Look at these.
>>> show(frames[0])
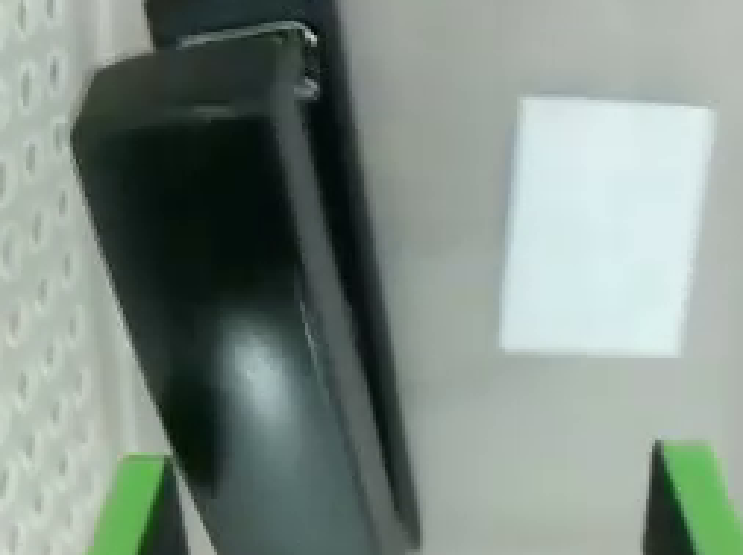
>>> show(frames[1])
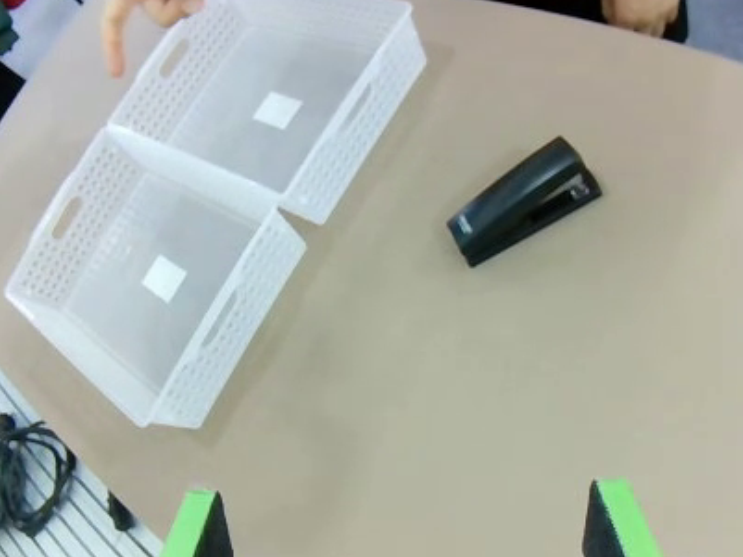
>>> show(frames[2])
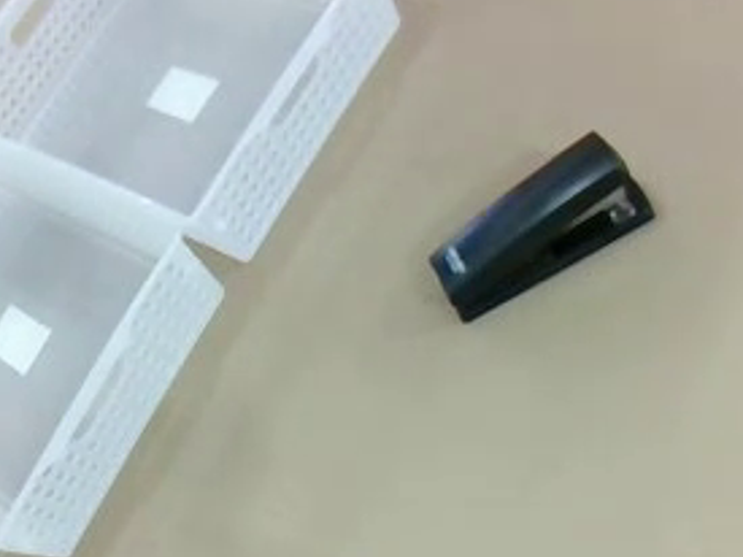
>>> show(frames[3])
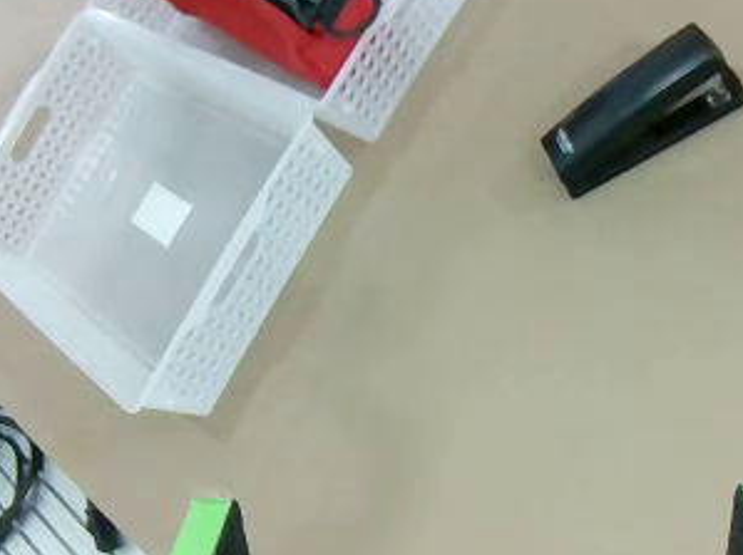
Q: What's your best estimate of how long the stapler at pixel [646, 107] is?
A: Along its longest axis, the stapler at pixel [646, 107] measures 11.2 centimetres.
